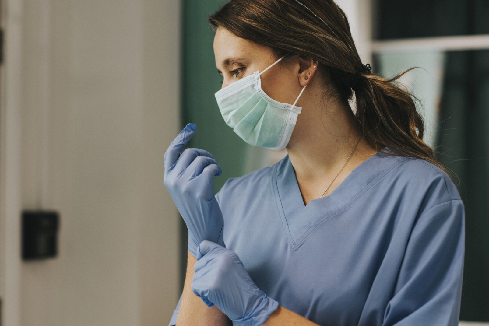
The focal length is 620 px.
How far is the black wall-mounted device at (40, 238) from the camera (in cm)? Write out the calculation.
Edge pixels: (39, 210), (39, 259)
True span ≈ 18.4 cm
Span in the image = 259 - 210 = 49 px
Distance = focal length × true span / span in the image = 620 × 18.4 / 49 = 232.8 cm
